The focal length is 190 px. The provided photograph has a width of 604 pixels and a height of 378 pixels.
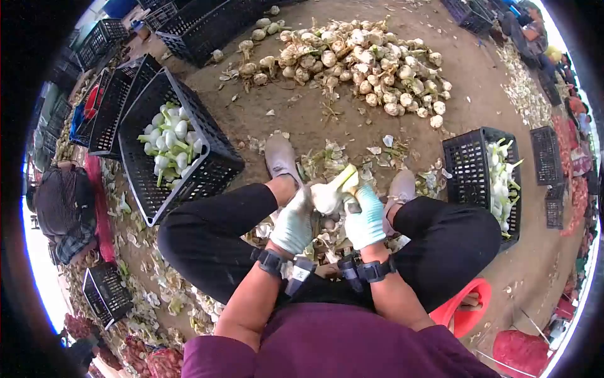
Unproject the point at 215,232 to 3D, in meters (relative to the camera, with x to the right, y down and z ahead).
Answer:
(-0.202, 0.072, 0.333)

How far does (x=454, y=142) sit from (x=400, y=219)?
1.368 ft

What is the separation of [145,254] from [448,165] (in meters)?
1.374

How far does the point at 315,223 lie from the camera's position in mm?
345

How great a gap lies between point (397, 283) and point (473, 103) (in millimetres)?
1047

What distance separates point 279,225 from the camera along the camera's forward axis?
0.309 meters

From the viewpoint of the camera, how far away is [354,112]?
0.636 metres

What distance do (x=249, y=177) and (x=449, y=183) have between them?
76.3cm

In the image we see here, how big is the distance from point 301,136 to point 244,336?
1.897ft

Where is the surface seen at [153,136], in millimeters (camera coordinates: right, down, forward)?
(-606, -213, 484)

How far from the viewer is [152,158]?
1.604 feet

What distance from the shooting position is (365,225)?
28.7cm

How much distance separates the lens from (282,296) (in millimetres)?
296

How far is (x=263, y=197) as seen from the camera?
18.09 inches

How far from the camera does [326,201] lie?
1.037ft

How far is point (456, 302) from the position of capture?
0.458 meters

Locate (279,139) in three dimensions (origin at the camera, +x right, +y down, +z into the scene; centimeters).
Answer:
(-12.2, -16.8, 56.6)

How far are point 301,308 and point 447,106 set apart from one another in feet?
3.195
